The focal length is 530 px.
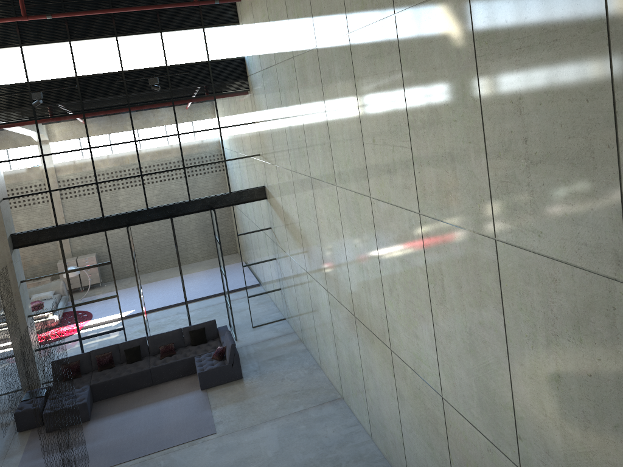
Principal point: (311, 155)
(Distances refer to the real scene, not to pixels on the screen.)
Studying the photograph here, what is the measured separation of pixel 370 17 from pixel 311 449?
741 cm

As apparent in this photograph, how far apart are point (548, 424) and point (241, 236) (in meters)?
10.7

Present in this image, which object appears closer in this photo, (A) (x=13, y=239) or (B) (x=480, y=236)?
(B) (x=480, y=236)

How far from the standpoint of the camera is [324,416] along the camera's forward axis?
1023 centimetres

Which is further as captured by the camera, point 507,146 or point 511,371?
point 511,371

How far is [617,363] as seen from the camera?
12.3 feet

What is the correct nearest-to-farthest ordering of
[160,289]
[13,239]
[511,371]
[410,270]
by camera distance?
[511,371] → [410,270] → [13,239] → [160,289]

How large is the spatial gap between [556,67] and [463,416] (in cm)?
422

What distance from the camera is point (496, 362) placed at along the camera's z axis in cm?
519

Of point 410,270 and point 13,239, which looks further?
point 13,239

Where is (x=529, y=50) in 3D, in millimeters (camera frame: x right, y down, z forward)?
(1646, -793, 4040)

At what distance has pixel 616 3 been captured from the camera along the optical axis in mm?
3257

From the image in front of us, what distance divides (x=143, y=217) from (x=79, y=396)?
427 cm

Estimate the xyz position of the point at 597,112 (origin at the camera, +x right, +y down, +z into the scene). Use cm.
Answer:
(189, -29, 353)

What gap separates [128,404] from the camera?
11.7m

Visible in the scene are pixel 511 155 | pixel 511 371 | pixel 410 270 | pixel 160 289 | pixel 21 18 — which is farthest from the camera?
pixel 160 289

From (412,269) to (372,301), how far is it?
1767mm

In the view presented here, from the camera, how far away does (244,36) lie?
545 inches

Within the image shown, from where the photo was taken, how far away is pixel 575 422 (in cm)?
426

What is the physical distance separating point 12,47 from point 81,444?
887 centimetres

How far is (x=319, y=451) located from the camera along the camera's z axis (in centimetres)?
926

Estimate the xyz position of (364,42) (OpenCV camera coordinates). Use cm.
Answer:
(67, -145, 685)

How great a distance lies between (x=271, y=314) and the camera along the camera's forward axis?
588 inches
